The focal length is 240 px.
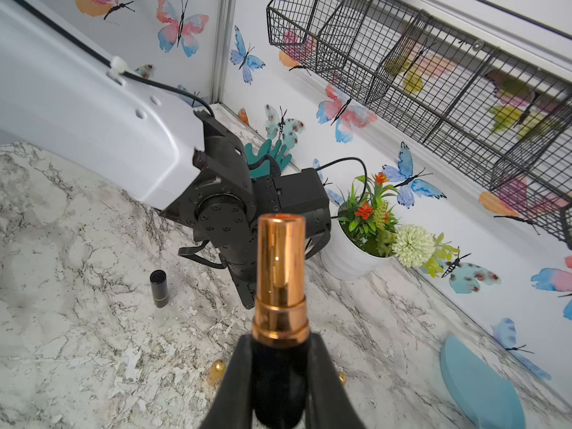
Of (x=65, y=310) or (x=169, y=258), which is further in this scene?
(x=169, y=258)

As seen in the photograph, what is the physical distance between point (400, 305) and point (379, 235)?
0.560 feet

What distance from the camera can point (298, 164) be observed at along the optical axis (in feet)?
2.38

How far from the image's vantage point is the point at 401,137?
53.7 cm

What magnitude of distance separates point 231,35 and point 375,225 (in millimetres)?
662

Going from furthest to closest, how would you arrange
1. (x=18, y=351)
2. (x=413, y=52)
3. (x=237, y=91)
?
1. (x=237, y=91)
2. (x=413, y=52)
3. (x=18, y=351)

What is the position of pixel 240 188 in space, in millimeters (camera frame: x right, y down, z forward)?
(-31, -17, 164)

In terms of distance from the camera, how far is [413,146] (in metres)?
0.53

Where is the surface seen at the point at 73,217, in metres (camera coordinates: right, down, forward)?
(-0.363, 0.005, 0.389)

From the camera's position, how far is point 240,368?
7.5 centimetres

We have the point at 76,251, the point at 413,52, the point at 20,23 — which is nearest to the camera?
the point at 20,23

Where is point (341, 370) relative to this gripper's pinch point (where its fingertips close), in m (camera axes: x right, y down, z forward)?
(0.093, 0.184, 0.299)

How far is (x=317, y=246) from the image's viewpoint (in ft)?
0.86

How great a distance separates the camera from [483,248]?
1.716ft

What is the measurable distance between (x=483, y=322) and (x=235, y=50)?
0.92 metres

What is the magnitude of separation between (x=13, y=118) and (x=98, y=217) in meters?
0.37

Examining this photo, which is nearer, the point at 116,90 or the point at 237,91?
the point at 116,90

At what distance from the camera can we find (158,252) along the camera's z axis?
1.332ft

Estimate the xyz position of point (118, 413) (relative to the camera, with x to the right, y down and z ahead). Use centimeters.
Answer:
(-19.7, 21.8, 27.2)

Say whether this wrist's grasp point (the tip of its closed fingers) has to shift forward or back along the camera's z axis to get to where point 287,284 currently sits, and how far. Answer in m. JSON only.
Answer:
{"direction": "back", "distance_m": 0.022}

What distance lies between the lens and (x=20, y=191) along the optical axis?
1.261 ft

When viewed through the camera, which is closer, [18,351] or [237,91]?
[18,351]

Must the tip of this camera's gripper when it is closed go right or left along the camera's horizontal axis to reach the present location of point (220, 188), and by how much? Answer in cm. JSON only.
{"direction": "left", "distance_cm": 3.9}

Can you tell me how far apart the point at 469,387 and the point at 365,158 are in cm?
46.0

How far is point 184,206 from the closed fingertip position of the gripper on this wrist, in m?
0.10

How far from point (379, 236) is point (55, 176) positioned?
61.0 cm

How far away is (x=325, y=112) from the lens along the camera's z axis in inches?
24.25
